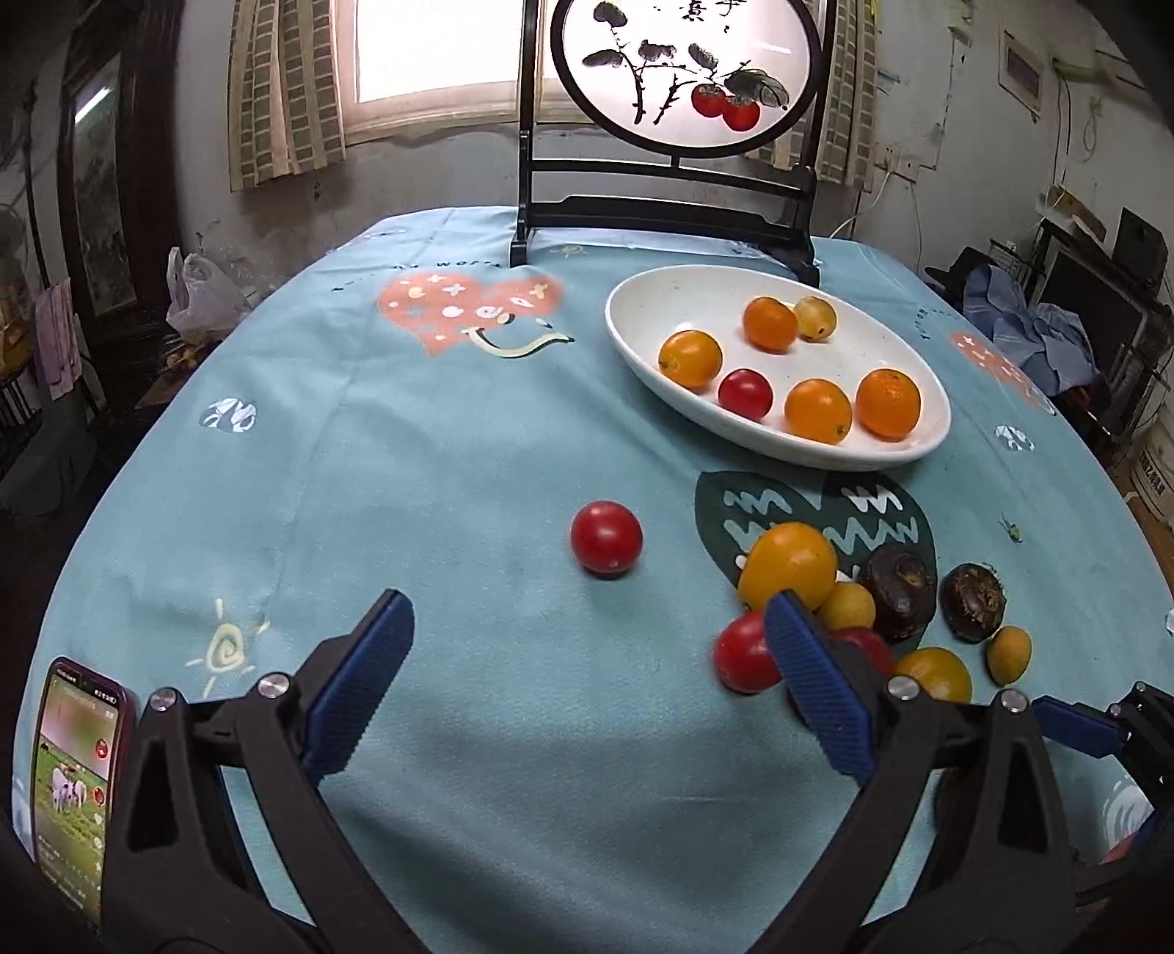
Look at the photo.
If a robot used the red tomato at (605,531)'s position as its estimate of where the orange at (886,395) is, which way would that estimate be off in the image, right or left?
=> Left
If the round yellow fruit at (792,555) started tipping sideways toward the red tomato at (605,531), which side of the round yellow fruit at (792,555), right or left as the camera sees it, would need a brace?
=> Left
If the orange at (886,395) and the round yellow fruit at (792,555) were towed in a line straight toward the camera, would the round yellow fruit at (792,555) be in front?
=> Yes
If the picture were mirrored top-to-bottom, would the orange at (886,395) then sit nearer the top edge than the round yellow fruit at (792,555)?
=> No
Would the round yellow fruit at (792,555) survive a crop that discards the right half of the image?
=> No
